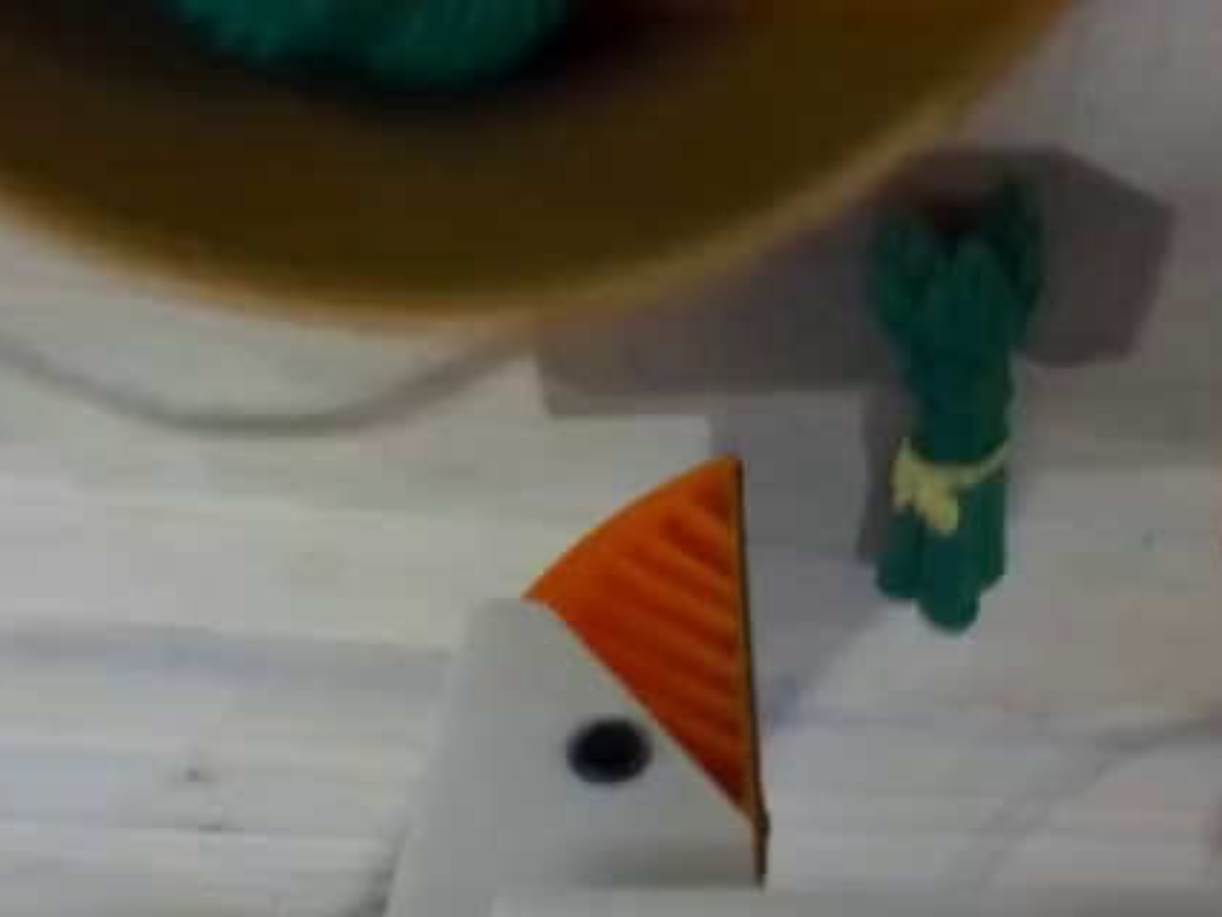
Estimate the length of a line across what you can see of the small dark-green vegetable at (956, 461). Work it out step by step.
True span ≈ 9.6 cm
Edges: (956, 202), (956, 630)
Span in pixels = 630 - 202 = 428 px
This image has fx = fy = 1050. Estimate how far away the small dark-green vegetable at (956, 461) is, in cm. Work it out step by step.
Distance = focal length · true span / span in pixels = 1050 · 9.6 / 428 = 23.6 cm
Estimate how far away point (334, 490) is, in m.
0.245
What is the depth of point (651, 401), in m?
0.236
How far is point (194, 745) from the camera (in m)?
0.287
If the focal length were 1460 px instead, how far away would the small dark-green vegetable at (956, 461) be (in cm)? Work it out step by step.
Distance = focal length · true span / span in pixels = 1460 · 9.6 / 428 = 32.7 cm
